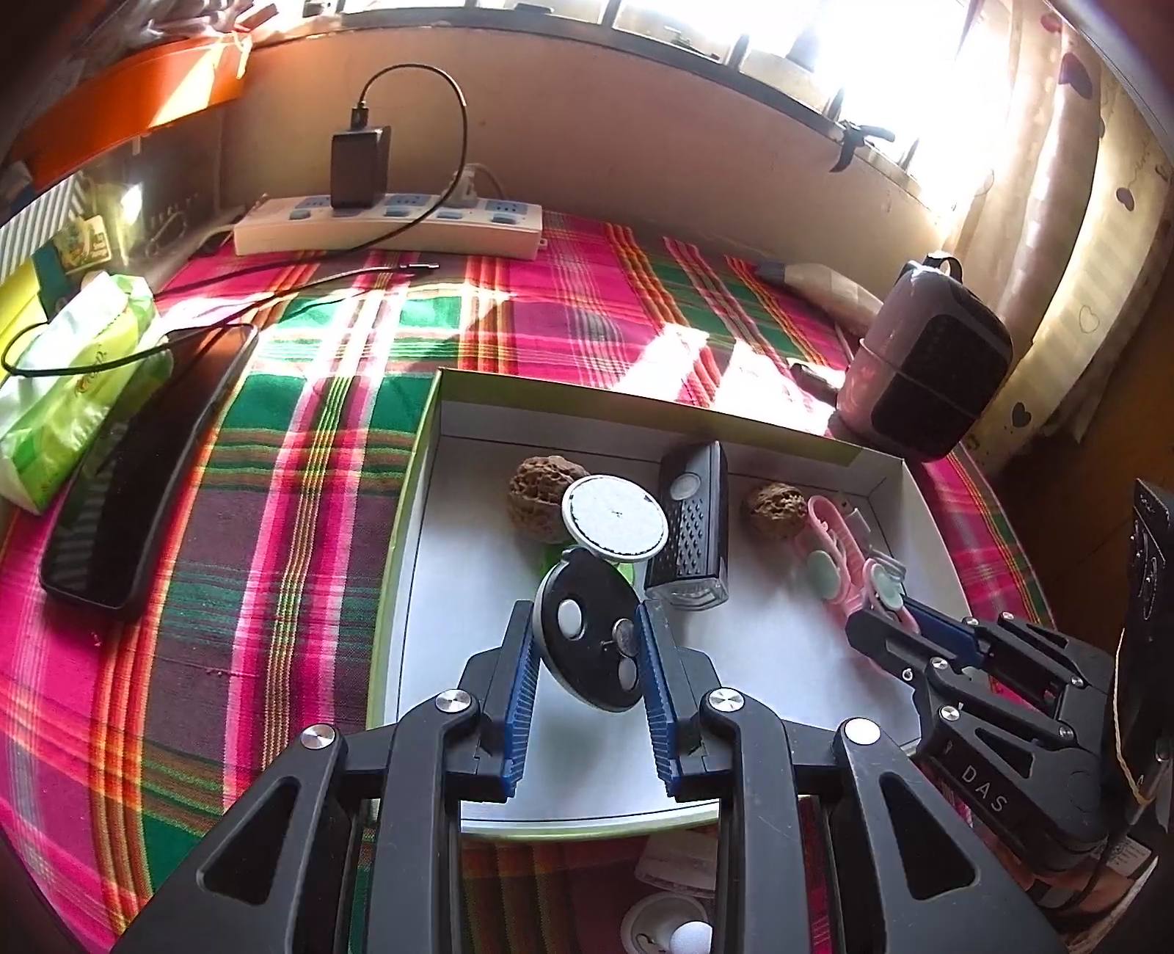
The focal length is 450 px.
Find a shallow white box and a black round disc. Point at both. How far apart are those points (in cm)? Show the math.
Shallow white box: pixel (458, 564), depth ≈ 14.9 cm
Black round disc: pixel (593, 594), depth ≈ 11.5 cm
Offset across the image ≈ 4.5 cm
Depth offset = 14.9 − 11.5 = 3.4 cm
Distance = √(offset across the image² + depth offset²) = √(4.5² + 3.4²) = 5.6 cm
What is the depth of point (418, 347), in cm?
21.2
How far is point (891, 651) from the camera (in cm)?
13.7
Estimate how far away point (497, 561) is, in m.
0.154
